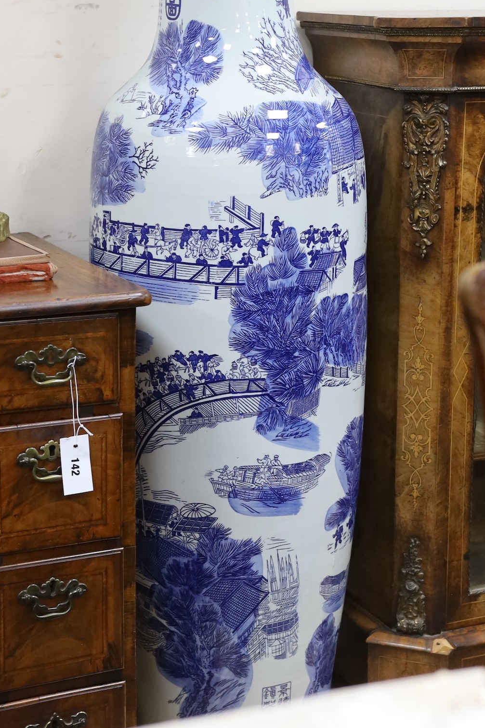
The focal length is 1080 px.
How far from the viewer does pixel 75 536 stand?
4.93 feet

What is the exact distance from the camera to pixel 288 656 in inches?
72.1

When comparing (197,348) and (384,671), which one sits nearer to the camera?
(197,348)

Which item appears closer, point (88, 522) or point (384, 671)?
point (88, 522)

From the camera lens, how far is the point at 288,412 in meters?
1.69

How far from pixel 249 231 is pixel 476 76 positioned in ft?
1.58

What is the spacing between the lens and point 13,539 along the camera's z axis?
1469mm

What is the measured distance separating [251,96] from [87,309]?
17.2 inches

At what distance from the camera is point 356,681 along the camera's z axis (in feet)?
6.91

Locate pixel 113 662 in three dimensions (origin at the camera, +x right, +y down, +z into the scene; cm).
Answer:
(-18, 42, 157)

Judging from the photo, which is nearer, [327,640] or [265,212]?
[265,212]

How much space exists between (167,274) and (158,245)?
0.05 m

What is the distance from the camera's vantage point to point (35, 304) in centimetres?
139

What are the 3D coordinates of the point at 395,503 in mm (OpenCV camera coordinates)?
(272, 247, 1928)

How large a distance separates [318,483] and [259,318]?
306mm

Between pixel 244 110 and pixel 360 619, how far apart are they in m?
0.99

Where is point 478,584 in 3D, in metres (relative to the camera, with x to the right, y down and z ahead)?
(0.43, 0.40, 1.98)

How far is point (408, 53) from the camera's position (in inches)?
67.8

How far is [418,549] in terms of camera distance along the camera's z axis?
192cm

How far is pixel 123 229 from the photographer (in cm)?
166

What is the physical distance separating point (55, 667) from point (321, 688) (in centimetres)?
57
